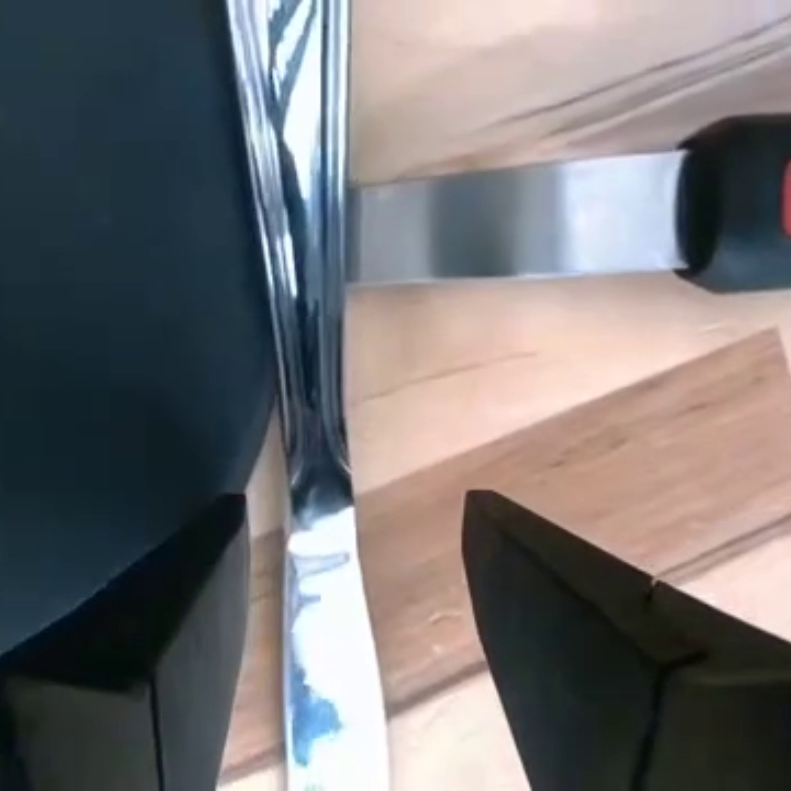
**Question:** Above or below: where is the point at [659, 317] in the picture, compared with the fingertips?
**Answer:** above

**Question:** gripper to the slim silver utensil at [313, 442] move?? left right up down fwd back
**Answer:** 0.8 centimeters to the left; 0.7 centimeters up; 1.1 centimeters forward

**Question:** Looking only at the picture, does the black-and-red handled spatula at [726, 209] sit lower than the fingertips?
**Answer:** no

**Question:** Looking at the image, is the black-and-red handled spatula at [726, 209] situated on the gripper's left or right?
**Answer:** right

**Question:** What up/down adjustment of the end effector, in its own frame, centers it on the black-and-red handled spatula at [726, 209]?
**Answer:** 4.5 centimeters up

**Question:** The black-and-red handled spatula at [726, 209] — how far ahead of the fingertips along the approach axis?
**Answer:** 1.2 centimeters

